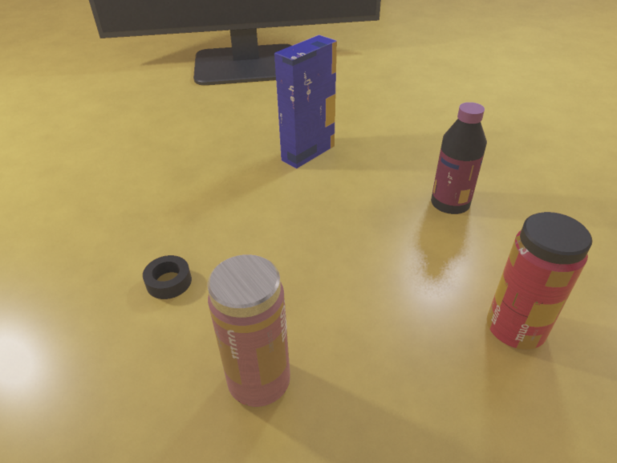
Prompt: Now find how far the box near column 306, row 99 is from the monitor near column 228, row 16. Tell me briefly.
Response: Roughly 398 mm in a straight line.

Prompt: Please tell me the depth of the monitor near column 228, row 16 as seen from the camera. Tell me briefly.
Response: Roughly 978 mm.

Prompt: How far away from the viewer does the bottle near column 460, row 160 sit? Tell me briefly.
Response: Around 617 mm.

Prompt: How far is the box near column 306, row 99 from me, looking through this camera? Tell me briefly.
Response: Its depth is about 702 mm.

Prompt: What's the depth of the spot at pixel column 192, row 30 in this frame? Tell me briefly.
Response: Maybe 987 mm.

